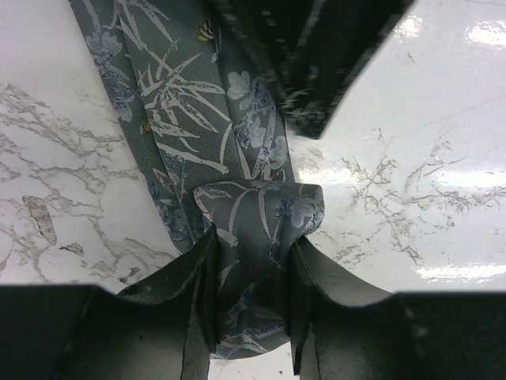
lateral correction for the marble located at (x=406, y=162) = right
TCP to the marble located at (x=406, y=162) along tool axis = 0.036m
